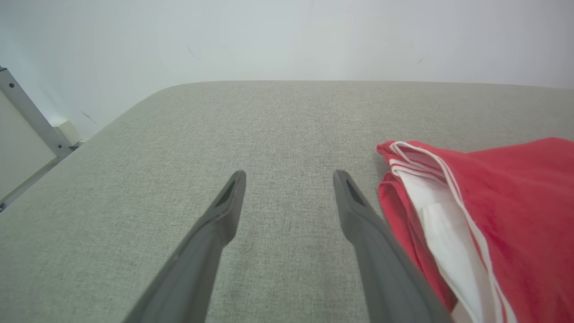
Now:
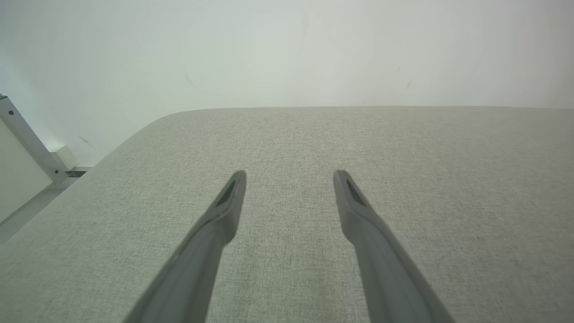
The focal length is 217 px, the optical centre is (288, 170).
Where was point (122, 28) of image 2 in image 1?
out of view
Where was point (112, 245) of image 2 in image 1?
[108, 209]
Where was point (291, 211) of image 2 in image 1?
[291, 179]
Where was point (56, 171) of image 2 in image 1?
[60, 146]
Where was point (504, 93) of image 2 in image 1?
[521, 72]
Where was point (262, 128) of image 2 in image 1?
[264, 99]
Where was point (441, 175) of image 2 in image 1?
[451, 147]
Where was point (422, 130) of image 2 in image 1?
[433, 103]
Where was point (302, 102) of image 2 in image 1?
[307, 78]
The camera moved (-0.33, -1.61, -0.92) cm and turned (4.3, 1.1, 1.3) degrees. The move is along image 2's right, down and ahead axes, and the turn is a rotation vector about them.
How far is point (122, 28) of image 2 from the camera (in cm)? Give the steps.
Match in image 1: out of view, so can't triangulate
Depth ≈ 51.8 cm
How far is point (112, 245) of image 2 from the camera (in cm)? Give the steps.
Match in image 1: (108, 209)
Lens distortion: too large to triangulate
Depth ≈ 19.2 cm
